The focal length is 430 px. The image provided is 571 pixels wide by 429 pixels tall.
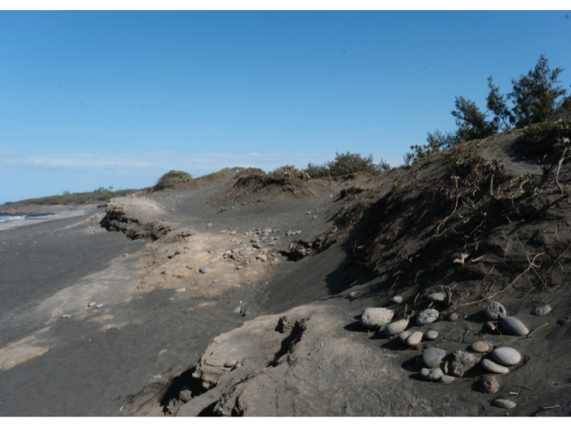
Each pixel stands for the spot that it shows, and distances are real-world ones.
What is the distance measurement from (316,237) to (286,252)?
88cm

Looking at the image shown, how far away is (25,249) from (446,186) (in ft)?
51.3

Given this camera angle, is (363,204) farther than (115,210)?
No

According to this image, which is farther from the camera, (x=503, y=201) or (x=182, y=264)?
(x=182, y=264)

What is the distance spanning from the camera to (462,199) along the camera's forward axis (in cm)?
716

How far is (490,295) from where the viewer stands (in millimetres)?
4553

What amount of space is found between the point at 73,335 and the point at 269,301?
368 centimetres

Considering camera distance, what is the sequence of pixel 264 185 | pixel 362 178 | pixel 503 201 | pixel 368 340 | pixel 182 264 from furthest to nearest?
pixel 362 178 > pixel 264 185 > pixel 182 264 > pixel 503 201 > pixel 368 340

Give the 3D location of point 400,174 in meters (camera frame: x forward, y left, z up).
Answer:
(13.04, -3.54, 1.24)

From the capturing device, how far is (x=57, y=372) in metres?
6.61

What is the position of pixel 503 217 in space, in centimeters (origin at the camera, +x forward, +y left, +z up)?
(564, -291, -4)

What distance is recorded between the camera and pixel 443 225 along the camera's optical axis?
22.3ft

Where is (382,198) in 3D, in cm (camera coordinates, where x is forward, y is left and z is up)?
(1050, -239, 40)

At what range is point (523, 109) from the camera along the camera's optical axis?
1932cm

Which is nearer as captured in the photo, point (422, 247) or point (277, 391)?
point (277, 391)

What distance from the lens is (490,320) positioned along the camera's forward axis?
4147mm

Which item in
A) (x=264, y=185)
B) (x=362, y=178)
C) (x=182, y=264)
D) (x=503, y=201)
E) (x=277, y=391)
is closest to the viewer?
(x=277, y=391)

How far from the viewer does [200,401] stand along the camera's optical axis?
434 cm

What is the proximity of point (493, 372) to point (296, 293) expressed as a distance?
525cm

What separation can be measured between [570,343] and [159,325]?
21.8 feet

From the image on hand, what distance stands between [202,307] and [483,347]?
20.5ft

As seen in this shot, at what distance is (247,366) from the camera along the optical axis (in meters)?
4.95

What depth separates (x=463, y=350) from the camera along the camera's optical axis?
3.78m
